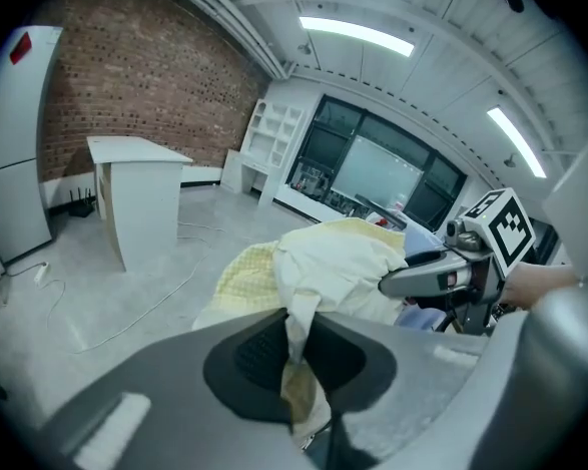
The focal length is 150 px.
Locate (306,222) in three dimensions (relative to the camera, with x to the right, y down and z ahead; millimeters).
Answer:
(232, -231, 2886)

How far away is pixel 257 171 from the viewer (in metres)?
3.04

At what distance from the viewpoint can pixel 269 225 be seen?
2135mm

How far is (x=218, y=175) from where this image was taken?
8.781 feet

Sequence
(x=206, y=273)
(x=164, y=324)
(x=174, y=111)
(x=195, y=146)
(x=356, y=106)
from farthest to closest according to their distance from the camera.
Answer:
(x=356, y=106), (x=195, y=146), (x=174, y=111), (x=206, y=273), (x=164, y=324)

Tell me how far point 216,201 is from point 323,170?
86.06 inches

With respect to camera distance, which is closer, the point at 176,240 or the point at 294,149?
the point at 176,240

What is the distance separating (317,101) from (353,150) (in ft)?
3.99

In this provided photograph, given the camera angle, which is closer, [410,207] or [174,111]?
[174,111]

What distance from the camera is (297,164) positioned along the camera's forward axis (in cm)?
314.8

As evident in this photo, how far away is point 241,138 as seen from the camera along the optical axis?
8.879ft

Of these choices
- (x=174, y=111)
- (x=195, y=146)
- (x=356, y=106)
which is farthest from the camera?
(x=356, y=106)

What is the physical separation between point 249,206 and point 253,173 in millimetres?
966

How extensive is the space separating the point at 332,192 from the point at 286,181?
1019 millimetres

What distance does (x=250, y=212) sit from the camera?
2252 millimetres

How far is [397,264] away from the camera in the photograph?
0.15 metres

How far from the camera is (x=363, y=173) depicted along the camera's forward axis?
2817 millimetres

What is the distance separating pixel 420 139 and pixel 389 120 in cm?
74.1

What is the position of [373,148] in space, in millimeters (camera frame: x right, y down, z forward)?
(1598, -1736, 2599)

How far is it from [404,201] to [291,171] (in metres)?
2.31

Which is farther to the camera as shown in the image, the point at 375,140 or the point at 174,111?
the point at 375,140

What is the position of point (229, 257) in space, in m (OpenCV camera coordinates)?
(-0.567, 0.197, 1.269)

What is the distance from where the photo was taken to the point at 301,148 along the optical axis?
293.7cm
